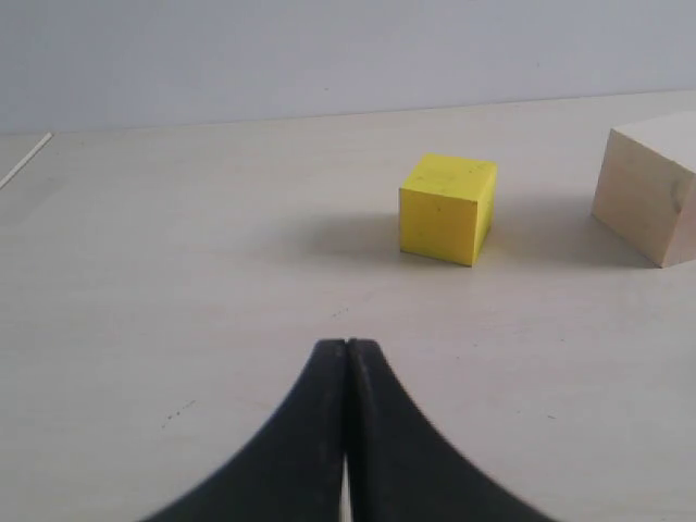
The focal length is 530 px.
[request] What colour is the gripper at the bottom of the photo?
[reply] The gripper is black.
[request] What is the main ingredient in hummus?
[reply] Chickpeas
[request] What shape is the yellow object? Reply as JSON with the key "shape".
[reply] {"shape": "cube"}
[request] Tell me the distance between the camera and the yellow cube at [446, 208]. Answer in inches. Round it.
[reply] 15 inches.
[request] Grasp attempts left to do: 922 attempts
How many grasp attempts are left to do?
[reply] There are 922 grasp attempts left to do.
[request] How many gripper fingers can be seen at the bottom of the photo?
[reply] There are two gripper fingers.
